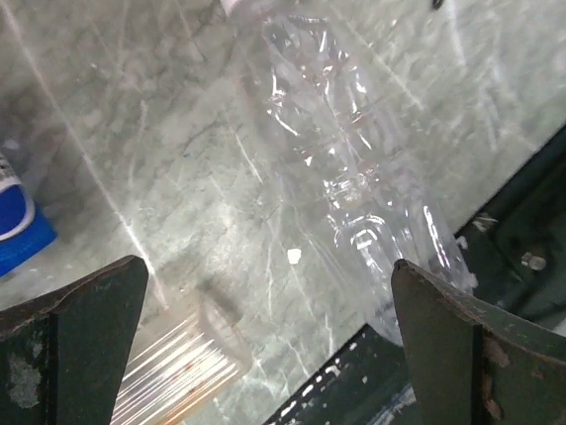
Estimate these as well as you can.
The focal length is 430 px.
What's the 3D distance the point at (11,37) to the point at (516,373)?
23.6 cm

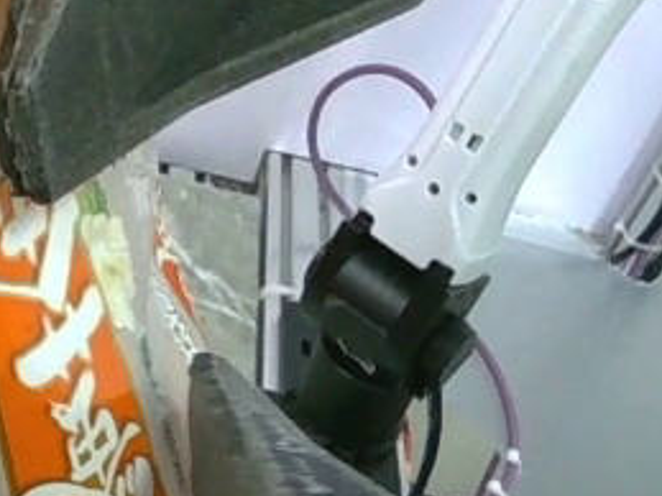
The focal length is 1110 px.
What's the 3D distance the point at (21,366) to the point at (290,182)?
76.8 cm

